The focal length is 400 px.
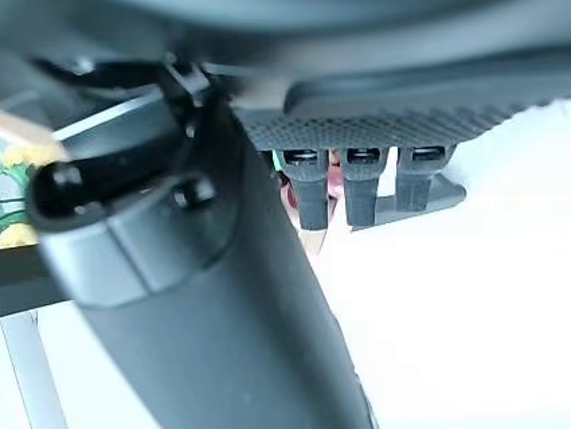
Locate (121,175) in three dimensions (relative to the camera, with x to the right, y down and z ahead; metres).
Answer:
(-0.024, -0.006, 0.064)

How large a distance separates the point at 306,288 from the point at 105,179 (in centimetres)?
3.9

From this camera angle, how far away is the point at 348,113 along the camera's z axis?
2.80 inches

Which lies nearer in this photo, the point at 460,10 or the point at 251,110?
the point at 460,10

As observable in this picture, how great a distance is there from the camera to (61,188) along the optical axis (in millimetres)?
62

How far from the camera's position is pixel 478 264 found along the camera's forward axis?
60.7cm

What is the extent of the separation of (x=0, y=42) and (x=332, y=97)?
1.69 inches

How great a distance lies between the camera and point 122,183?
64mm

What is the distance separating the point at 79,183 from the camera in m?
0.063

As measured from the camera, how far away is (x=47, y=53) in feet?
0.181

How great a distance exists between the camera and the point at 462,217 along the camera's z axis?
618 mm

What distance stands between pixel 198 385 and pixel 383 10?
2.39 inches

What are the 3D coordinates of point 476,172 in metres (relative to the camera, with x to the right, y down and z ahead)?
(0.281, -0.061, 0.597)

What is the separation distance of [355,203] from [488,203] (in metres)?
0.495

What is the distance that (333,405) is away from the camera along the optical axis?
0.083 m

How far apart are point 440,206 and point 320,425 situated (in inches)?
23.36

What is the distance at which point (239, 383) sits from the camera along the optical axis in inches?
2.68

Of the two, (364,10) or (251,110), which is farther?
(251,110)

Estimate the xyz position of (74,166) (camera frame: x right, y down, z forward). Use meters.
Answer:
(-0.031, -0.007, 0.064)

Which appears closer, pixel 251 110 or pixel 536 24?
pixel 536 24

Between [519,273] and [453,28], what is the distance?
61.4 centimetres
